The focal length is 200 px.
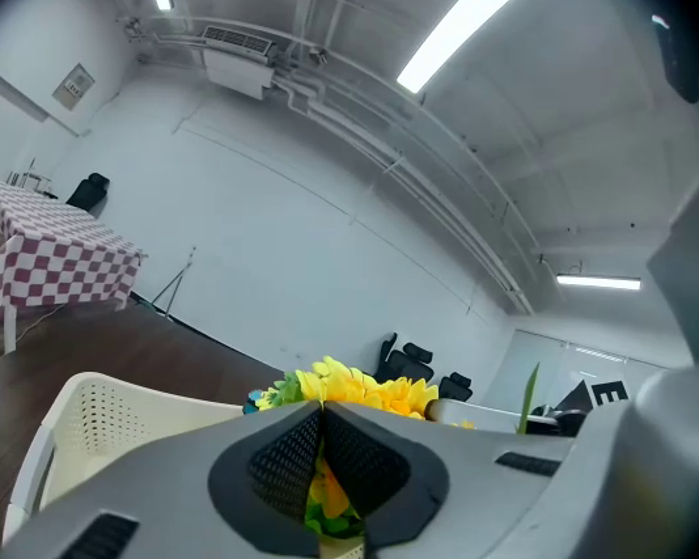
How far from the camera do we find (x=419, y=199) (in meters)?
2.285

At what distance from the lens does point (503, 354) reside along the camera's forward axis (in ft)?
10.773

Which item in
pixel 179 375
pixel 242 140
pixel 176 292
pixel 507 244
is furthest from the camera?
pixel 507 244

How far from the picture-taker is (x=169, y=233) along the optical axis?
1.635 metres

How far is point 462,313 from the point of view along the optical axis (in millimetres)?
2980

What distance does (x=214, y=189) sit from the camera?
1.804 meters

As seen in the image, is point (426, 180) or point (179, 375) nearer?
point (179, 375)

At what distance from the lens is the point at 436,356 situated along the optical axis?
9.184 ft

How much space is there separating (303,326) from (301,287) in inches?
17.83

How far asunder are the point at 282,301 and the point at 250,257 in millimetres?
598

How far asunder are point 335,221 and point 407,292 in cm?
130.3

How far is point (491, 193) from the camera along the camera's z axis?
101.52 inches

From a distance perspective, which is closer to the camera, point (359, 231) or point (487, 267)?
point (359, 231)

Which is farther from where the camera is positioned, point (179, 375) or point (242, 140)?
point (242, 140)

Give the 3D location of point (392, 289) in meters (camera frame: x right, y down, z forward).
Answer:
(0.548, 0.131, 2.529)

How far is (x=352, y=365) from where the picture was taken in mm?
2356

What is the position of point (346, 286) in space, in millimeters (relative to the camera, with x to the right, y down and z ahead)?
(-38, 76, 2324)

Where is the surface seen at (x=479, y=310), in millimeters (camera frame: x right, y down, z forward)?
(2273, 505, 3137)

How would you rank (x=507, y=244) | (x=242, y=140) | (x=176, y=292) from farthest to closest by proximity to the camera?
(x=507, y=244)
(x=242, y=140)
(x=176, y=292)

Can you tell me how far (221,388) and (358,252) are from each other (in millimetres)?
2114

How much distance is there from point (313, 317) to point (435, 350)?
1.922m

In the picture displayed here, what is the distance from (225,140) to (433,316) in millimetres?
3558

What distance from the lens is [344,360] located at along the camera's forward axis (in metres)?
2.322
